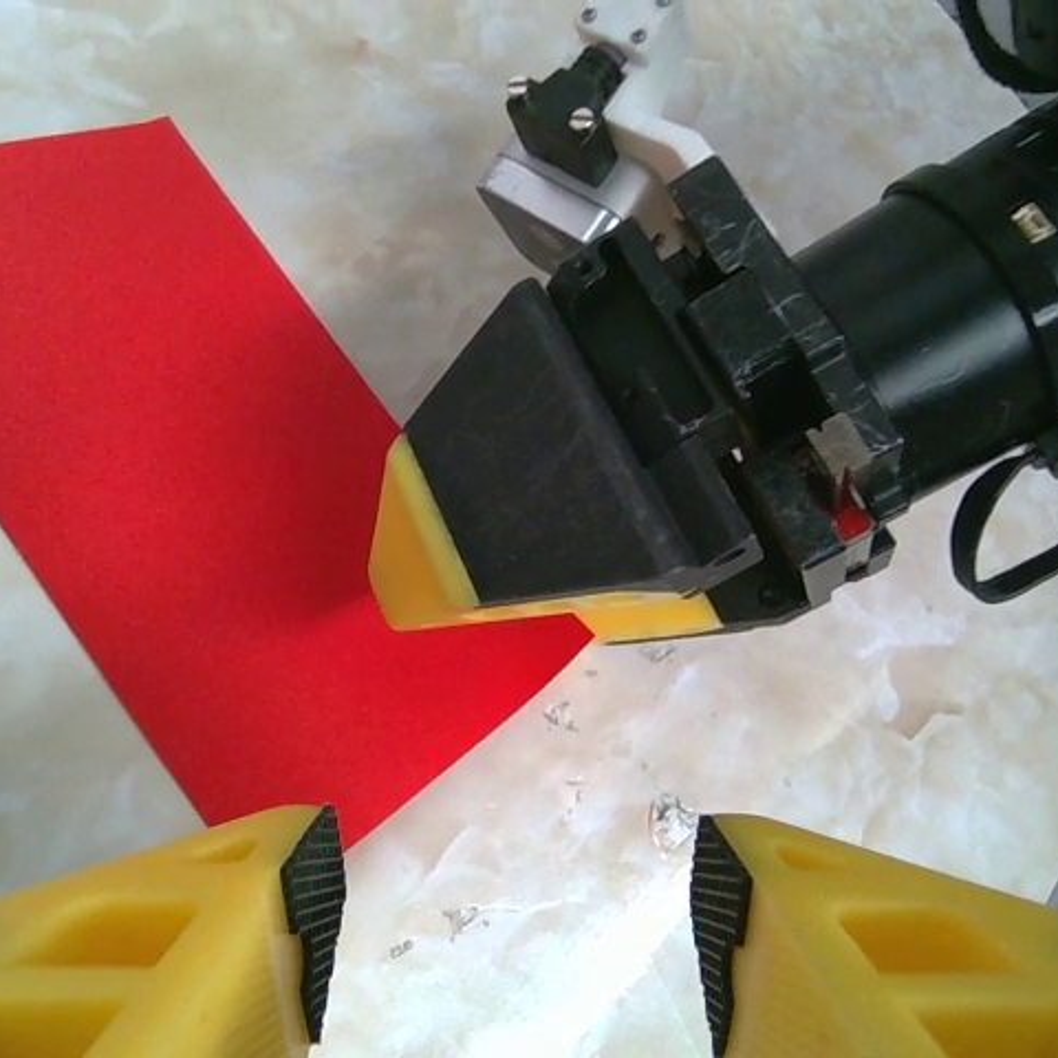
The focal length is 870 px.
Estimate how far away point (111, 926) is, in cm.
7.2
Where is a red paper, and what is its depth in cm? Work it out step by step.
Pixel: (170, 439)
Edge pixels: (30, 564), (320, 327)
Apparent size = √((320 − 30)² + (564 − 327)²) = 375 px
Physical size ≈ 9.9 cm
Depth = focal length × physical size ÷ apparent size = 870 × 9.9 ÷ 375 = 23.0 cm
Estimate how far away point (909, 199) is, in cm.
16.2
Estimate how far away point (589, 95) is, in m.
0.185
